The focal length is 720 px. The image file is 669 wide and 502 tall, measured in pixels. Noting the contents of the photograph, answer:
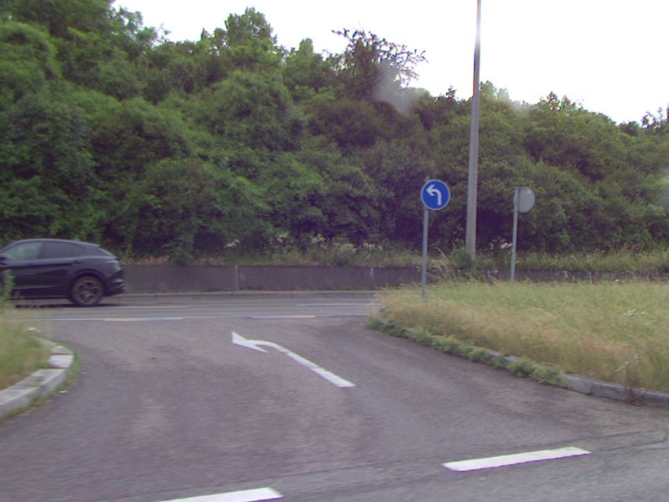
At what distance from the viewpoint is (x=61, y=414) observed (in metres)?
6.94

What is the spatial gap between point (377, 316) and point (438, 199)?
2.67 meters

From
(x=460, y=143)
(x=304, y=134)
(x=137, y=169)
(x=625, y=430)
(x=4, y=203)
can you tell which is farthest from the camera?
(x=460, y=143)

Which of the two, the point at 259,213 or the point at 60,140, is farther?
the point at 259,213

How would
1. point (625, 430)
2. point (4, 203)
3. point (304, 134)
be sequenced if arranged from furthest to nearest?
point (304, 134), point (4, 203), point (625, 430)

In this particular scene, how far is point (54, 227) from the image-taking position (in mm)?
22992

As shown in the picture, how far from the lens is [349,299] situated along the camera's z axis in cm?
1984

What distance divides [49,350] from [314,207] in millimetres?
16473

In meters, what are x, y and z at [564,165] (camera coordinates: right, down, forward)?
(10.68, -3.79, 33.68)

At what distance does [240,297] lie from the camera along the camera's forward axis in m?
19.9

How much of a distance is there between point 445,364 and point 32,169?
15.8m

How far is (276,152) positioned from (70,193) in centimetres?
732

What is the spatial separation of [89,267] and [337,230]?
419 inches

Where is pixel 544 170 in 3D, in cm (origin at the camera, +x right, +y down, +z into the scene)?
(884, -325, 3045)

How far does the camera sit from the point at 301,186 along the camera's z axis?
2547 cm

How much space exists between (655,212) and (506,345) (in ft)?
86.5

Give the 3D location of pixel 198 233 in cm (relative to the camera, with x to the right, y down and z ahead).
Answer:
(-458, -55, 2461)

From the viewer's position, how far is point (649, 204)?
34228 mm

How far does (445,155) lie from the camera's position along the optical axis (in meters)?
31.0

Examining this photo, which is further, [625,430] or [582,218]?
[582,218]

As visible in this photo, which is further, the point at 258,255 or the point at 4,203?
the point at 258,255

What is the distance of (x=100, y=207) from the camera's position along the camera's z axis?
2278 cm

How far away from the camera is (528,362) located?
10.1m
